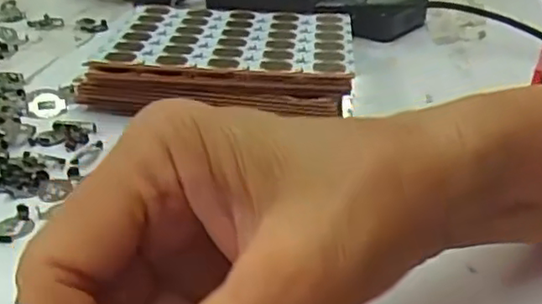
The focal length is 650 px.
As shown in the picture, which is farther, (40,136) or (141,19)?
(141,19)

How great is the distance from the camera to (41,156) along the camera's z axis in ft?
1.10

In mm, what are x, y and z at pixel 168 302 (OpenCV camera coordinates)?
(-30, 45, 192)

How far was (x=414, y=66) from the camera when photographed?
47.1cm

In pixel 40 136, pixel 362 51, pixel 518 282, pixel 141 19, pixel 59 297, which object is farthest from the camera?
pixel 362 51

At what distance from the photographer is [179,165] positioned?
0.547 ft

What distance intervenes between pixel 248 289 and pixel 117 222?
3.8 centimetres

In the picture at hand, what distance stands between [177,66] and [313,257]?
228 mm

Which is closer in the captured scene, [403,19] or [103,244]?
[103,244]

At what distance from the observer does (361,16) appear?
0.49 m

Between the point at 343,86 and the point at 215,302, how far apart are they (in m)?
0.22

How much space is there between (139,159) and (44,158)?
18.7cm

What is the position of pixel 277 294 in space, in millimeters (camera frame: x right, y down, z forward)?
(1, 33, 151)

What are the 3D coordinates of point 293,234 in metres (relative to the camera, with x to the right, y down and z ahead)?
(0.005, 0.020, 0.158)

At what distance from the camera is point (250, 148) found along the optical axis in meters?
0.17

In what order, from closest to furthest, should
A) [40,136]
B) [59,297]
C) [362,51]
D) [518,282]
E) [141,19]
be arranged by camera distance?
[59,297] → [518,282] → [40,136] → [141,19] → [362,51]

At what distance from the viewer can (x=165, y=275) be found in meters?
0.19

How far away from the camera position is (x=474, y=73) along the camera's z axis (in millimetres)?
464

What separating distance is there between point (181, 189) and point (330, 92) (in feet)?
0.66

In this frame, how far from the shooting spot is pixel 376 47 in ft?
1.62

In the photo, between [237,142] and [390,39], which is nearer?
[237,142]

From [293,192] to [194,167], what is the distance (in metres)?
0.03

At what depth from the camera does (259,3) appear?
452 mm
